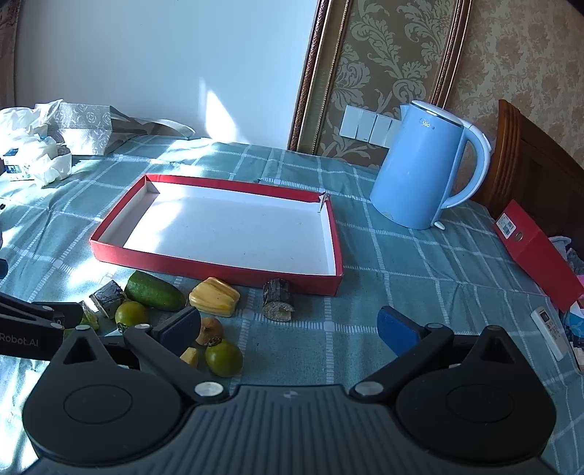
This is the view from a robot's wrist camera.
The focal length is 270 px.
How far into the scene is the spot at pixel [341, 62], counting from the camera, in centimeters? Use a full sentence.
The z-distance from the camera to the spot at pixel [341, 62] is 57.9 centimetres.
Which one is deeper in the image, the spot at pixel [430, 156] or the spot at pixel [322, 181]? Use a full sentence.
Ranking the spot at pixel [322, 181] and the spot at pixel [430, 156] by depth, the farther comes out as the spot at pixel [322, 181].
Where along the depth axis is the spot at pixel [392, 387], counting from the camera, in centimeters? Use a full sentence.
From where the picture was taken, the spot at pixel [392, 387] is about 5.6 centimetres away.
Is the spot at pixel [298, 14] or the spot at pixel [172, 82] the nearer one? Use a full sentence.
The spot at pixel [298, 14] and the spot at pixel [172, 82] differ in depth, and the closer of them is the spot at pixel [298, 14].
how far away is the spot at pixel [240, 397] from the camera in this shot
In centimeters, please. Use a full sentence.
From the lens, the spot at pixel [240, 397] is about 5.3 centimetres away.
